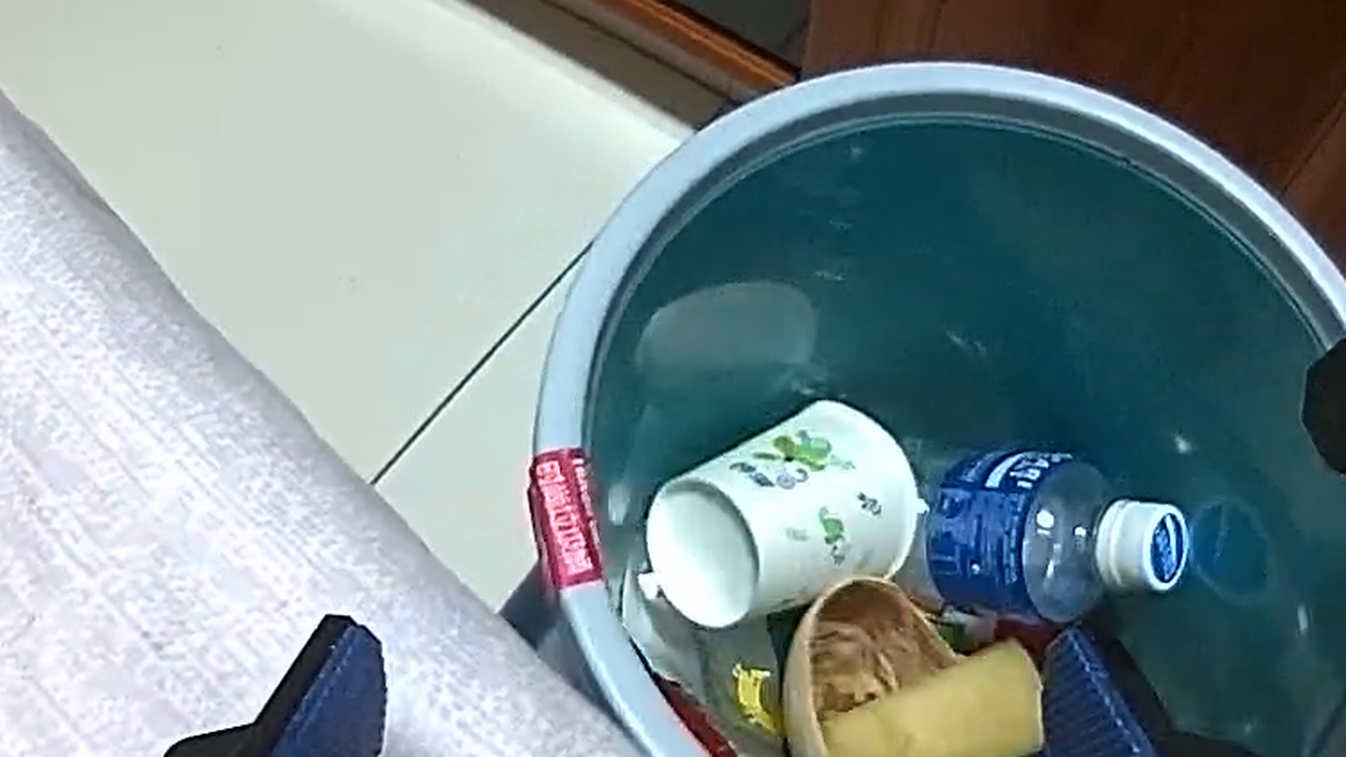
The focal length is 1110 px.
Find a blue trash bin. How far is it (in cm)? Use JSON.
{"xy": [991, 257], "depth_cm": 36.0}
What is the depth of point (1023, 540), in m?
0.374
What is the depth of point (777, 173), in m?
0.306
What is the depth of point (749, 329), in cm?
36.1
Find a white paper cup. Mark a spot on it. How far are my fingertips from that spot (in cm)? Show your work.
Where the fingertips would meet: at (706, 645), depth ≈ 13.1 cm
White paper cup: at (752, 533), depth ≈ 35.9 cm
Ahead = object depth - fingertip depth = 35.9 - 13.1 = 22.8 cm
Right of the fingertips ≈ 1.5 cm
Down from the fingertips ≈ 2.3 cm
Straight-line distance = √(ahead² + right² + down²) = √(22.8² + 1.5² + 2.3²) = 23.0 cm
